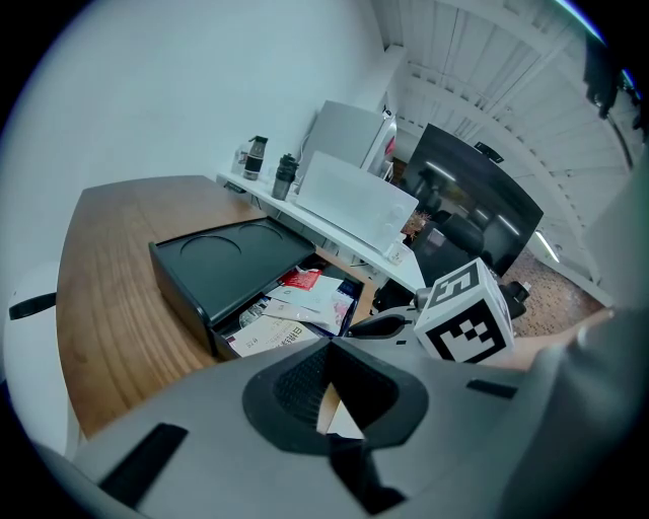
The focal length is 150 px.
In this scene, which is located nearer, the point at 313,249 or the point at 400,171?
the point at 313,249

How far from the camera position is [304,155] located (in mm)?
1051

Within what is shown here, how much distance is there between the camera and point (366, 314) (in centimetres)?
32.5

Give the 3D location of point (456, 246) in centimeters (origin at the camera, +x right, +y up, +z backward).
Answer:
(84.5, 9.8, -83.2)

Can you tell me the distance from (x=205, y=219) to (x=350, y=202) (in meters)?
0.49

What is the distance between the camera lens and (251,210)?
1.677 feet

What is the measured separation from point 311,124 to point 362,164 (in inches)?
22.60

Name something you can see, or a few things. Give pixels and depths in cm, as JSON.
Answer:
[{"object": "box", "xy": [228, 258], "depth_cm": 18.4}]

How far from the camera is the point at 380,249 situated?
600 millimetres

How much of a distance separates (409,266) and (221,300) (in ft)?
2.38

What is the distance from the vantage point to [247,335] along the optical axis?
0.15 m

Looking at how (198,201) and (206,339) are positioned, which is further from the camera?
(198,201)

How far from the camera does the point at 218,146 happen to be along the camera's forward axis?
0.59 metres

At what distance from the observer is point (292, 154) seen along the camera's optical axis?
41.91 inches

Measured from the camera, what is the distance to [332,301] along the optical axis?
0.25 m

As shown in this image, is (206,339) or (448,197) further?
(448,197)

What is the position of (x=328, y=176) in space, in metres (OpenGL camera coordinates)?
(0.001, 0.335, -0.560)

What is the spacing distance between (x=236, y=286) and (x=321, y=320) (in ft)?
0.39
